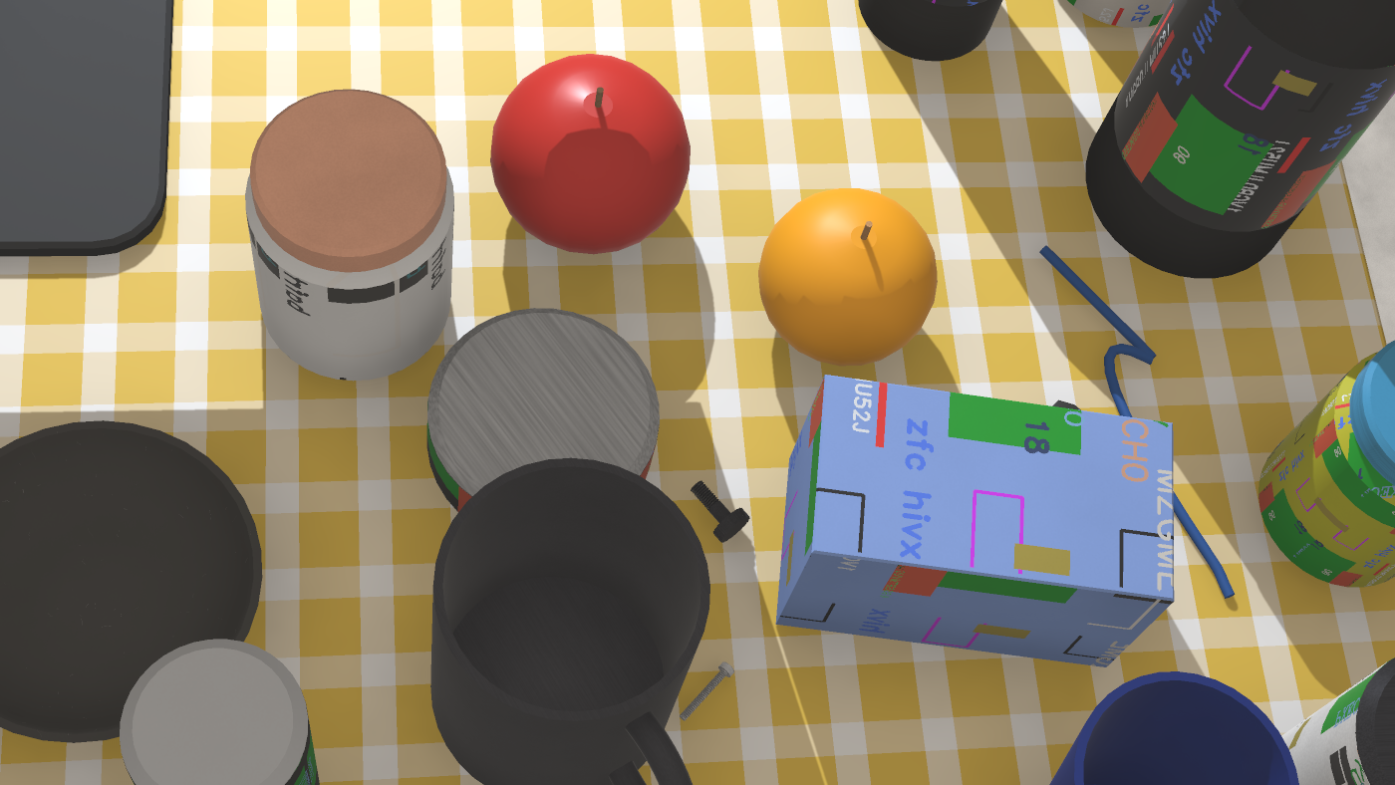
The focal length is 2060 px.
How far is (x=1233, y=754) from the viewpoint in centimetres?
68.7

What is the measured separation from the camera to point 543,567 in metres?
0.74

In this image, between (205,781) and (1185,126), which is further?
(1185,126)

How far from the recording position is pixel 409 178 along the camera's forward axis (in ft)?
2.32

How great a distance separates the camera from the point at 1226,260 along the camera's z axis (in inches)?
32.90

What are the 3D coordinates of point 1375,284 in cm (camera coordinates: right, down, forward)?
(55.1, -8.8, 167.2)

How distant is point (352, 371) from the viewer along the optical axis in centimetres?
76.8

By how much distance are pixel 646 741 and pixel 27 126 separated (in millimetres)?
360

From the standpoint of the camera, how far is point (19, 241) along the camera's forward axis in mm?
779

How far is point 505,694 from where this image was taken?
627mm

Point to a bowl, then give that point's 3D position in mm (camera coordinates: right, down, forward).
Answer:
[112,570], at (-209, 64, 736)

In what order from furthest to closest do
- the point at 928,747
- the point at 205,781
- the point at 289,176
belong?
the point at 928,747 > the point at 289,176 > the point at 205,781

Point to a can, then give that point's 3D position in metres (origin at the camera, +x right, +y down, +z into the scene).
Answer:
[537,400], at (-0.058, 0.003, 0.750)

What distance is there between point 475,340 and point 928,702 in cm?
21.3

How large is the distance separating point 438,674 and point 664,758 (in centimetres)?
8.6

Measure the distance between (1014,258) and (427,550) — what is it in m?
0.27

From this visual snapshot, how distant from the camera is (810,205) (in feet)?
2.55

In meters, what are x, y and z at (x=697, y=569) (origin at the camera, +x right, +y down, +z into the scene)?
(0.000, 0.056, 0.655)
